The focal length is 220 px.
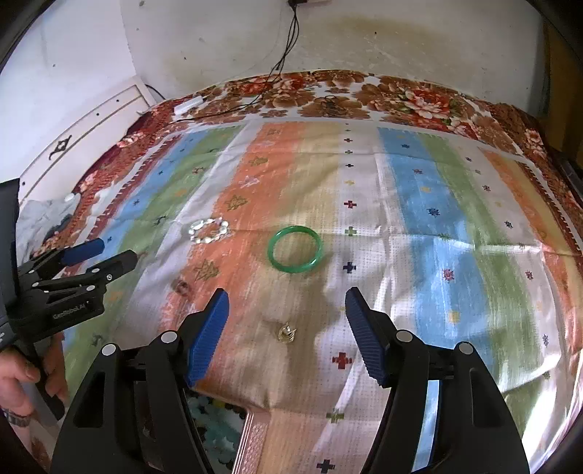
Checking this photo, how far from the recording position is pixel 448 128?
525 mm

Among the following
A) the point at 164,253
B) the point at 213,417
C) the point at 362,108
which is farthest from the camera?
the point at 362,108

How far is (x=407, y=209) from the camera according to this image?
0.317 m

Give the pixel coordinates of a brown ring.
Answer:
(183, 287)

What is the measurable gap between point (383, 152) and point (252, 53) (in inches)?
30.01

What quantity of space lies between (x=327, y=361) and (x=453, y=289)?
183mm

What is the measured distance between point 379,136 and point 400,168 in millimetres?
149

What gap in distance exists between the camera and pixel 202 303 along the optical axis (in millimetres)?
260

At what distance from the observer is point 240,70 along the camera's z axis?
78.2 cm

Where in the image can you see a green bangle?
(295, 253)

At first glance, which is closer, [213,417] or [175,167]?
[213,417]

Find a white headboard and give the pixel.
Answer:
(91, 128)

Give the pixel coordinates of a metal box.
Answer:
(247,438)

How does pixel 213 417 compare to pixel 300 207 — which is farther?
pixel 300 207

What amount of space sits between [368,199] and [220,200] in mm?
256

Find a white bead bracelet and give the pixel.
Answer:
[208, 230]

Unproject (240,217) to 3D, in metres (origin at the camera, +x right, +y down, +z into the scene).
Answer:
(-0.080, -0.034, 0.351)

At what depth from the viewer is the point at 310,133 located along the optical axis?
0.513m

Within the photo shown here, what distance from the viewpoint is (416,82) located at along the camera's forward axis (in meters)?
0.621

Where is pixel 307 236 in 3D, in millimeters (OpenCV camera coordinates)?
(24, -4, 311)

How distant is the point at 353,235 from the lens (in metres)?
0.298

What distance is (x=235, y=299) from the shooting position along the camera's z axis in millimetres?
261

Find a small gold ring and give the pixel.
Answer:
(286,334)
